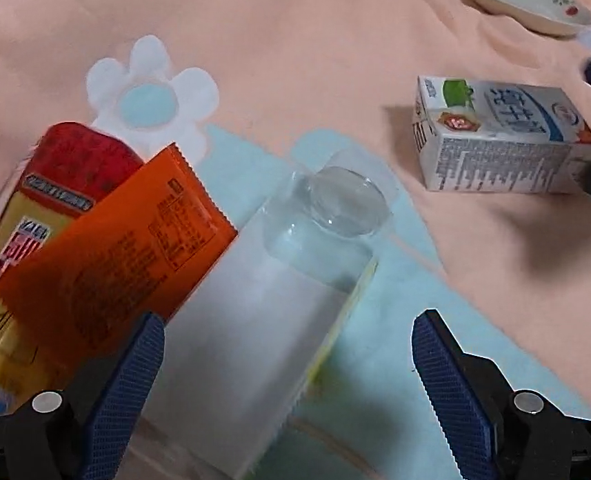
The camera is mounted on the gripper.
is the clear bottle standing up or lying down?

lying on its side

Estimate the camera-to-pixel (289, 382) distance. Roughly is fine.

0.17 m

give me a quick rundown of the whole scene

Two dark gripper fingers with blue pads reach in from the bottom over a peach and light blue cloth with a white flower on it. A clear bottle lies between them, with an orange packet and a red and yellow package to the left. A small printed carton sits at the upper right, near the edge of a dish.

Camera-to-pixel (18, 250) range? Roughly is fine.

0.14 m

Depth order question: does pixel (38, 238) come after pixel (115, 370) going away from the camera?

yes

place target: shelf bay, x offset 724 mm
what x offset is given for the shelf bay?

The shelf bay x offset is 724 mm.

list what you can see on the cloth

A clear bottle with a white label, an orange packet, a red and yellow package, a small printed carton and part of a dish.

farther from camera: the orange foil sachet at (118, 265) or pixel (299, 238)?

pixel (299, 238)

